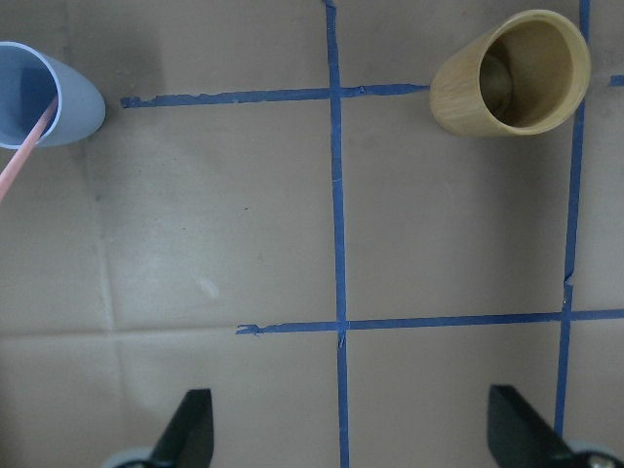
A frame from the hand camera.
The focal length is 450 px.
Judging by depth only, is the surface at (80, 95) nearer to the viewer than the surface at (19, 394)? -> yes
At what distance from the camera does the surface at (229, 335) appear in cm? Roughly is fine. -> approx. 49 centimetres
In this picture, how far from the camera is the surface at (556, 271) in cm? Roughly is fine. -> approx. 47 centimetres
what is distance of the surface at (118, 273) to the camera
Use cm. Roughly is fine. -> approx. 47 centimetres
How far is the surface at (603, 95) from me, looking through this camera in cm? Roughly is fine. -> approx. 44 centimetres
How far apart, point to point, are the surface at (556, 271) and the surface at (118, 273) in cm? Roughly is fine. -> approx. 46 centimetres
